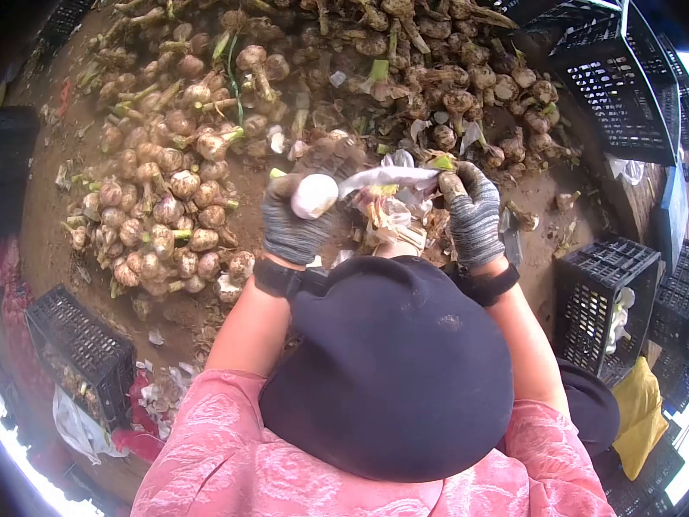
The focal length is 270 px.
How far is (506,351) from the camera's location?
4.25 inches

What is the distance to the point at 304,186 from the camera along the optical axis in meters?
0.26

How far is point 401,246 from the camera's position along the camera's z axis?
0.47m

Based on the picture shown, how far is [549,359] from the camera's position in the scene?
0.23m

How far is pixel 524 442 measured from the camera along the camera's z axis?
179 mm

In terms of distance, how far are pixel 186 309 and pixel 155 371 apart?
288mm

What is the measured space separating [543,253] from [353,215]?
50.7cm

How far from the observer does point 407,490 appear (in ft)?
0.36

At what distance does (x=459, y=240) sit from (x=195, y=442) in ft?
1.04

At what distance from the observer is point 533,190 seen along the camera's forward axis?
49.9 centimetres

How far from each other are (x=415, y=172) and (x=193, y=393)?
0.35 metres

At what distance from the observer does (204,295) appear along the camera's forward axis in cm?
54.5

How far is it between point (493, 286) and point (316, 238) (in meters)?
0.21

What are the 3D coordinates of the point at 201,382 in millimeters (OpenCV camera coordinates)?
(-167, 140, 251)

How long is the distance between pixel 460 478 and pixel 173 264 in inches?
20.68

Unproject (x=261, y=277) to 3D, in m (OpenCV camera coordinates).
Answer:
(-0.097, 0.021, 0.297)

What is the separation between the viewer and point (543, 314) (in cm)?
62.7

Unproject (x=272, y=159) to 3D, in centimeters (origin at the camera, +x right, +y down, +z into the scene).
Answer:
(-13.7, -18.9, 46.7)
